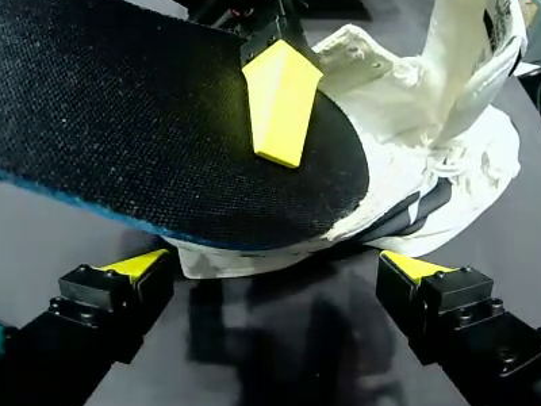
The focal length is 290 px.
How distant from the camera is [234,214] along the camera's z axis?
7.9 centimetres

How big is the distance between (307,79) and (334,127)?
37 mm

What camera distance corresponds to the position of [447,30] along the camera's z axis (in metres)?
0.105

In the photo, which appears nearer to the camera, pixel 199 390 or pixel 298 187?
pixel 298 187

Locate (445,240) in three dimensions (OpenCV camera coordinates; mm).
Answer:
(126, 32, 181)

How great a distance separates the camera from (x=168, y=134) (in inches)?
2.69

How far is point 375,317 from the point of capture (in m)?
0.176

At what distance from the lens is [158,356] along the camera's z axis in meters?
0.166

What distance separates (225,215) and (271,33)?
67mm

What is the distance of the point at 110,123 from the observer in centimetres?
5.6

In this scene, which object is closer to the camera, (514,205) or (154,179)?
(154,179)

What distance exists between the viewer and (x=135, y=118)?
6.2 cm

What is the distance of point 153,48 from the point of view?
6.7 cm

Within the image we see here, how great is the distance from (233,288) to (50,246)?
0.160 m

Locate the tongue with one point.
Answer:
(355, 57)

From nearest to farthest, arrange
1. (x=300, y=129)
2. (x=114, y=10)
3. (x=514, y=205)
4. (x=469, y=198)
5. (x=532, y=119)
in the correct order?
(x=114, y=10)
(x=300, y=129)
(x=469, y=198)
(x=514, y=205)
(x=532, y=119)

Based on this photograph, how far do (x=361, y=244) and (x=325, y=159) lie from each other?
99 mm

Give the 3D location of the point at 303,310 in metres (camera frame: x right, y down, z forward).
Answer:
(0.021, 0.072, 0.179)
